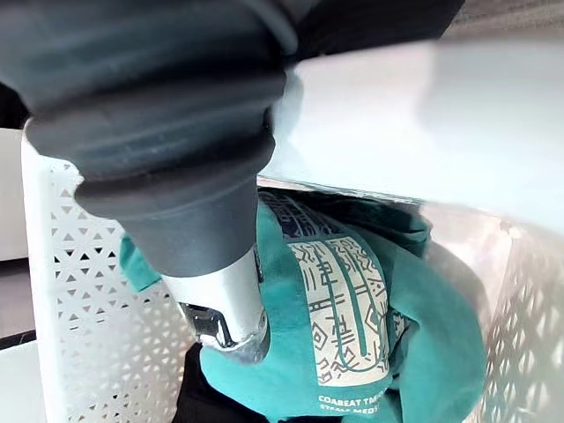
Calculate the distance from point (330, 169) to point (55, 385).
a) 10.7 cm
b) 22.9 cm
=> b) 22.9 cm
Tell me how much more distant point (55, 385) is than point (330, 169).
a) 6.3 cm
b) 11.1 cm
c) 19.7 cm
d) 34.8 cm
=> b) 11.1 cm
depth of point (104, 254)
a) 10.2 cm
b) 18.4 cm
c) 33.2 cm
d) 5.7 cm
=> b) 18.4 cm
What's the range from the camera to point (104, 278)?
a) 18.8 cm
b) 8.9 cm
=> a) 18.8 cm
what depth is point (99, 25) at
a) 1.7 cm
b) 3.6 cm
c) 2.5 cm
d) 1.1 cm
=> b) 3.6 cm
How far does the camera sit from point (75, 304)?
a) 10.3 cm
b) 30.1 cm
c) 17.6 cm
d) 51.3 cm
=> c) 17.6 cm
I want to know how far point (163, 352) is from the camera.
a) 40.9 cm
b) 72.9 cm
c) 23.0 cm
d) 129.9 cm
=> c) 23.0 cm
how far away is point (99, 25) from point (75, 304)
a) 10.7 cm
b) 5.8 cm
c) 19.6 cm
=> c) 19.6 cm
